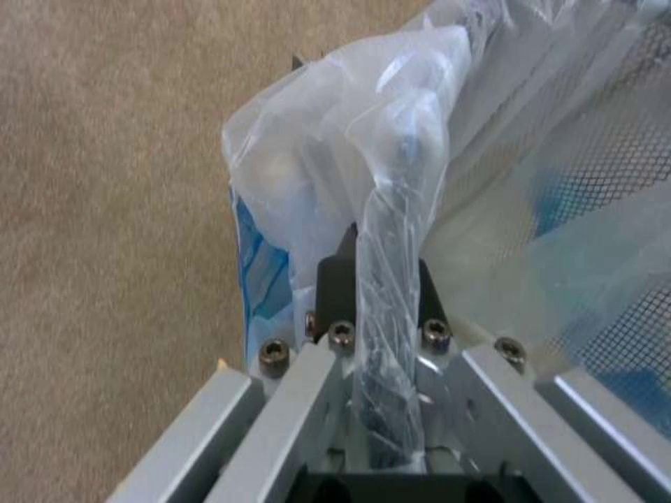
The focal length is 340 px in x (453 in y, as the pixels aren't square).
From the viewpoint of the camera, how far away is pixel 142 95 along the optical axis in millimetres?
370

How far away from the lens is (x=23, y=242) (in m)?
0.295

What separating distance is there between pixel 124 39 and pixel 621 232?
470 mm

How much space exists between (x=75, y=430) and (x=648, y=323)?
0.417 meters

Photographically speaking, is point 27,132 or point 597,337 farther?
point 27,132

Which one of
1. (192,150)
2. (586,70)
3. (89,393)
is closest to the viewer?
(586,70)

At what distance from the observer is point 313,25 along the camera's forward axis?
0.496 m

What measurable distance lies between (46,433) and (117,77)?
0.881 feet

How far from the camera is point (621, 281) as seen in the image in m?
0.191

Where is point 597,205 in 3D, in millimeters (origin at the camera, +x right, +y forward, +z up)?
(150, 192, 21)

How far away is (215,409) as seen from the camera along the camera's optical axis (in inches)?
2.98

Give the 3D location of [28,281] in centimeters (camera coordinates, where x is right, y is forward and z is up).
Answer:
(-26.6, 29.1, -1.8)

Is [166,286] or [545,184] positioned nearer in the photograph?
[545,184]

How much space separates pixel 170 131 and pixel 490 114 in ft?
1.097

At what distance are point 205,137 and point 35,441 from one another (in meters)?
0.262

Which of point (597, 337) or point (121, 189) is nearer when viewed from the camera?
point (597, 337)

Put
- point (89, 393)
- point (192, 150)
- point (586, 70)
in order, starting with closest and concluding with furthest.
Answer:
point (586, 70)
point (89, 393)
point (192, 150)

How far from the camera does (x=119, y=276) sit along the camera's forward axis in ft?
1.064

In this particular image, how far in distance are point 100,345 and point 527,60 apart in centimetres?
36.4

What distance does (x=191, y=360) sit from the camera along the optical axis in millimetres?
342

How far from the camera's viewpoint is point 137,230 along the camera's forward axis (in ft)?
1.115

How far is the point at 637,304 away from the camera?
18.7 centimetres

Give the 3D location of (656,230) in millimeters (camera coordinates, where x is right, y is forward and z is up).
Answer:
(173, 181, 10)
